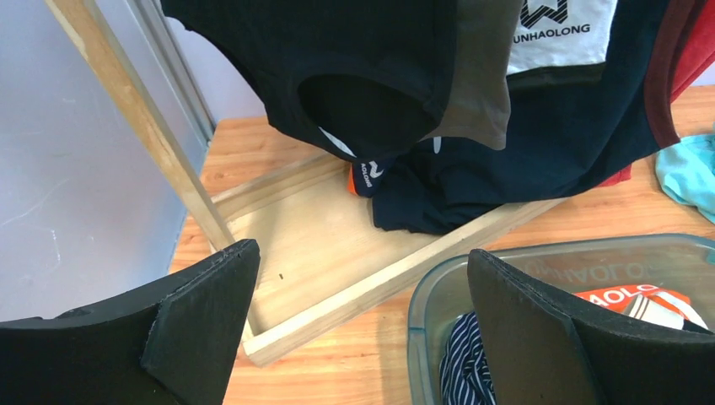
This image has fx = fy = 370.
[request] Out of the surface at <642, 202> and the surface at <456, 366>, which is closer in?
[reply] the surface at <456, 366>
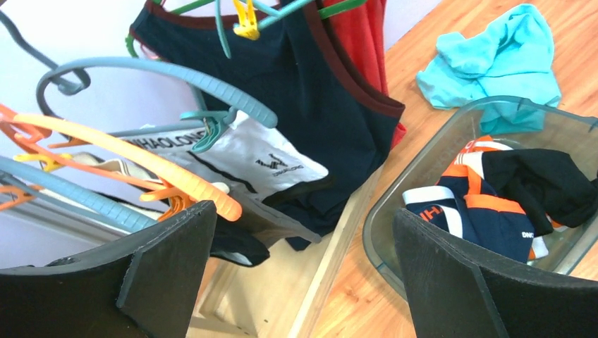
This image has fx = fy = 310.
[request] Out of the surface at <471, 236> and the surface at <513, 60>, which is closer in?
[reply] the surface at <471, 236>
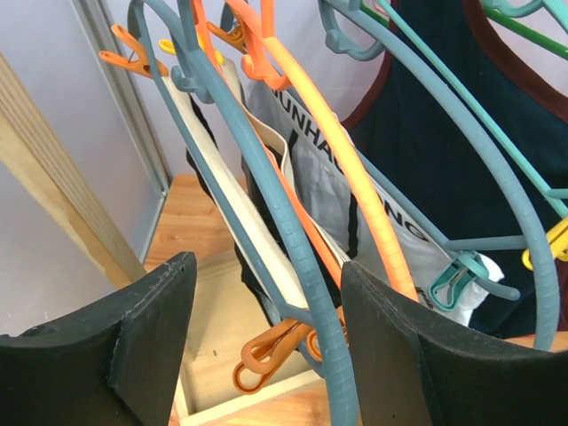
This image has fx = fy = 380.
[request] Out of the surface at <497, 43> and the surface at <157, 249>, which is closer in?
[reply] the surface at <497, 43>
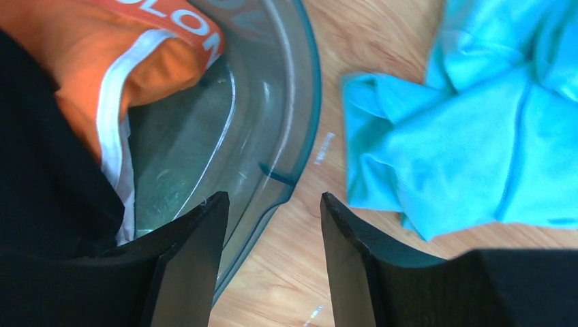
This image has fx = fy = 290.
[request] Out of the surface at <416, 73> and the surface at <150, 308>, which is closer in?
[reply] the surface at <150, 308>
